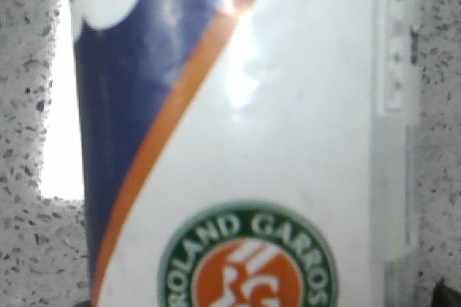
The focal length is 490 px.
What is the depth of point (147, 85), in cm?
7.6
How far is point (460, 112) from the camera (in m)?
0.162
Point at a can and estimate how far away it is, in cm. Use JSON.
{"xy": [247, 101], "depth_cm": 7.4}
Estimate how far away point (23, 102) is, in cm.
14.0
